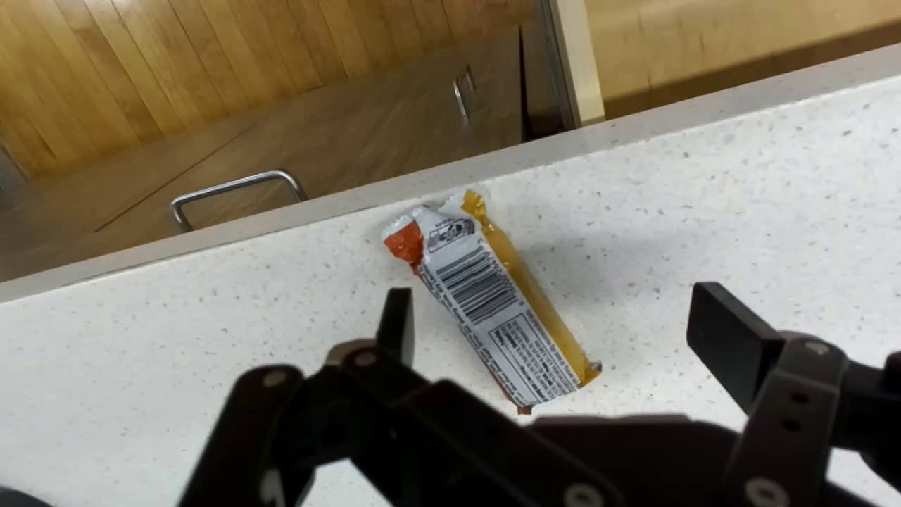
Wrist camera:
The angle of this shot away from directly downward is 31 deg.
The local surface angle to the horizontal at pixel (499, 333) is 12 deg.
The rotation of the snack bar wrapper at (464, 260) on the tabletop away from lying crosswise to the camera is 57 deg.
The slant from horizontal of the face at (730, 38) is 1 deg.
